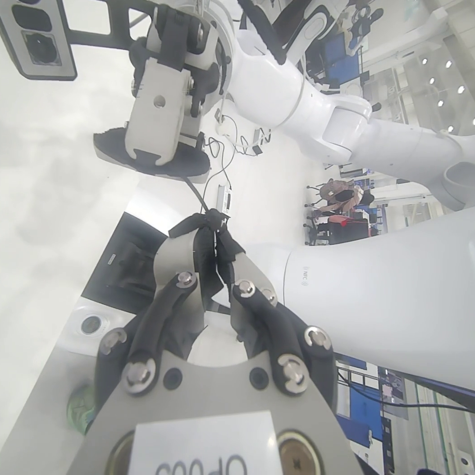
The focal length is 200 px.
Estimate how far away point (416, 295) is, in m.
0.274
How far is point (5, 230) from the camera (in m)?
0.249
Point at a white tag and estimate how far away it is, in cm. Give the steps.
Position in the image: (237, 444)
Opposite edges: (134, 443), (276, 443)
Span in pixels = 276 - 134 = 142 px
Real span ≈ 3.5 cm
Distance = focal length · real span / span in pixels = 200 · 3.5 / 142 = 4.9 cm
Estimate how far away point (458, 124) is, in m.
3.862
